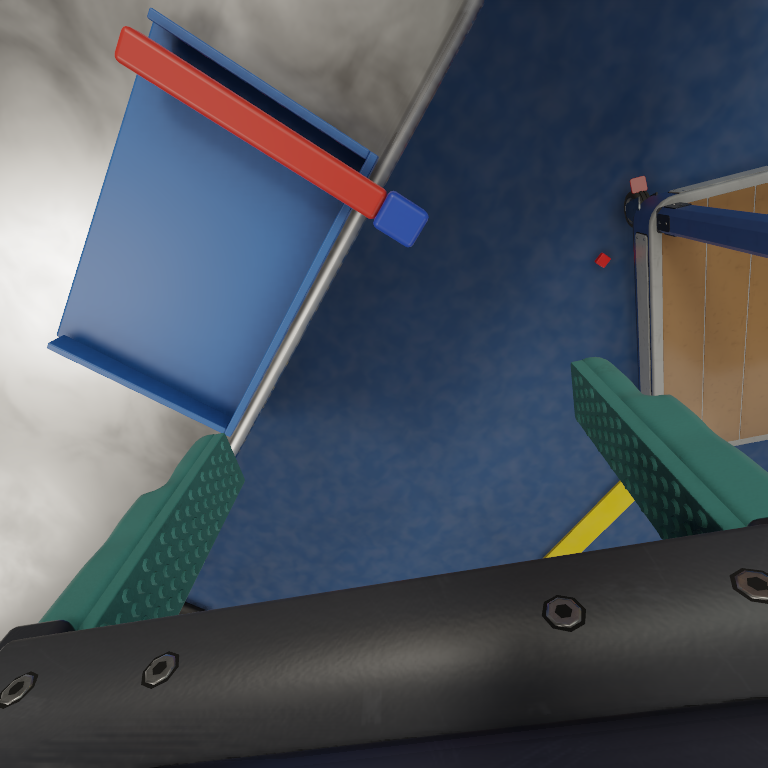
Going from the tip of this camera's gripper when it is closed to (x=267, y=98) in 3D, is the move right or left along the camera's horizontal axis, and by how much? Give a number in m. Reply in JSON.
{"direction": "left", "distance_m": 0.066}

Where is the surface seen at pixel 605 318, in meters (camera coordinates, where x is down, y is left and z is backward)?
(-0.164, -0.554, -1.175)

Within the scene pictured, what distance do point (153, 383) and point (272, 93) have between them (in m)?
0.19

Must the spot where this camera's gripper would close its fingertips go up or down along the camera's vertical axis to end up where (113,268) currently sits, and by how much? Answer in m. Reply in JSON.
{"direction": "up", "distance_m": 0.084}

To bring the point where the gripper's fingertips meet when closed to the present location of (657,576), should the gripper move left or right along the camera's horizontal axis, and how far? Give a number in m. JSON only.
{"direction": "right", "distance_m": 0.028}

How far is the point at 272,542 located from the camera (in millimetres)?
1504

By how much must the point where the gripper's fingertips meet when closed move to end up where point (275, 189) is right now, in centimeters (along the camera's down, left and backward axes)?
(-12.4, 6.6, -11.6)

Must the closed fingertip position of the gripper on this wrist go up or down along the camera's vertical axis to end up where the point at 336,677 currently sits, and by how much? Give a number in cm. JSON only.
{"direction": "down", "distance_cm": 2.0}

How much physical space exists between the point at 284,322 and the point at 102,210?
0.403 ft

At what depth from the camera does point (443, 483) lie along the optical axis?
4.574 feet

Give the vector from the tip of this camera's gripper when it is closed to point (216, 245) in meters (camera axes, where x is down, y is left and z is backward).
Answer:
(-0.096, 0.104, -0.130)

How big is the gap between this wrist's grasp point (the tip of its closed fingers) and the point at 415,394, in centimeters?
112.5

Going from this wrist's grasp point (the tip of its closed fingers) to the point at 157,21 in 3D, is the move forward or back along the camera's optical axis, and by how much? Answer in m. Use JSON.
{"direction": "forward", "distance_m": 0.071}

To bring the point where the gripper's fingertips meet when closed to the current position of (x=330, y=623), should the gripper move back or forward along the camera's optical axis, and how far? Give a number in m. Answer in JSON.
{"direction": "back", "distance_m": 0.092}

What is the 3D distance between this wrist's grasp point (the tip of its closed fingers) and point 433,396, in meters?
1.13

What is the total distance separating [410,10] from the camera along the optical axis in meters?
0.24

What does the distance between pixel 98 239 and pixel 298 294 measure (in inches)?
4.94

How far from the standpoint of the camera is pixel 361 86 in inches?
9.96

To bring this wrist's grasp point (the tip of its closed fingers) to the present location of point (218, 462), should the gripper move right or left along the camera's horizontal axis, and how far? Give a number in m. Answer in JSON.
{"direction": "left", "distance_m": 0.056}

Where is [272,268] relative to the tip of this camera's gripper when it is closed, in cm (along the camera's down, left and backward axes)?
(-8.4, 7.2, -13.5)
